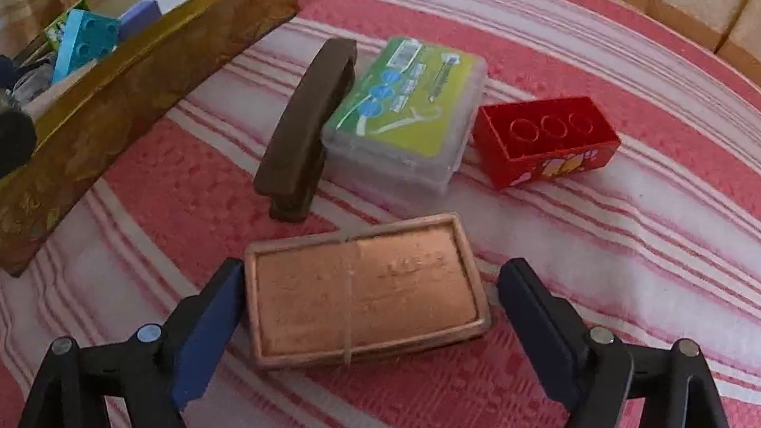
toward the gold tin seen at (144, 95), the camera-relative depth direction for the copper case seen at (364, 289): farther
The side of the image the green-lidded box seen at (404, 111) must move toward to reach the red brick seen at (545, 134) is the right.
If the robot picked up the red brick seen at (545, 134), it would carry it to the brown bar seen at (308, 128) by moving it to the left in the frame.
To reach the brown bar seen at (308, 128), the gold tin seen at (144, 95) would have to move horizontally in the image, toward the right.
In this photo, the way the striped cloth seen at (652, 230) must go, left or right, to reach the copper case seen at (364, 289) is left.
